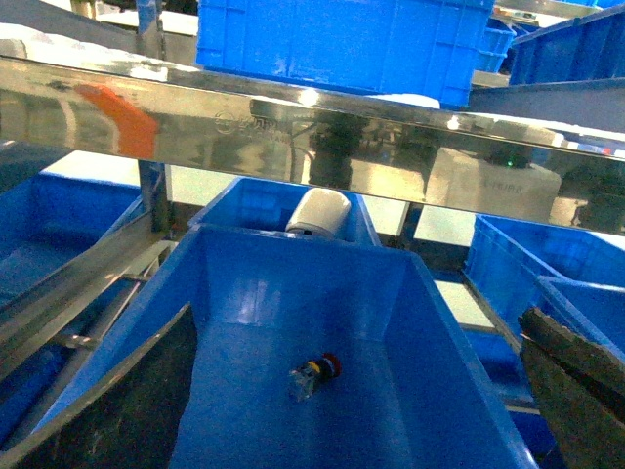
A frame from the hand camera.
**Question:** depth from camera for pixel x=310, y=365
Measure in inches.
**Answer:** 21.5 inches.

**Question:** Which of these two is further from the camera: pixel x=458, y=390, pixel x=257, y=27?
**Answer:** Pixel x=257, y=27.

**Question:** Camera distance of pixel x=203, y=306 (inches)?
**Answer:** 24.4 inches.

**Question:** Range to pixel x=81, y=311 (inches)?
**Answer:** 26.7 inches.

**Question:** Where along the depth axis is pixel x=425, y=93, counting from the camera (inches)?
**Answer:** 23.6 inches.

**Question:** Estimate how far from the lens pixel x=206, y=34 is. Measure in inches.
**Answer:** 22.3 inches.

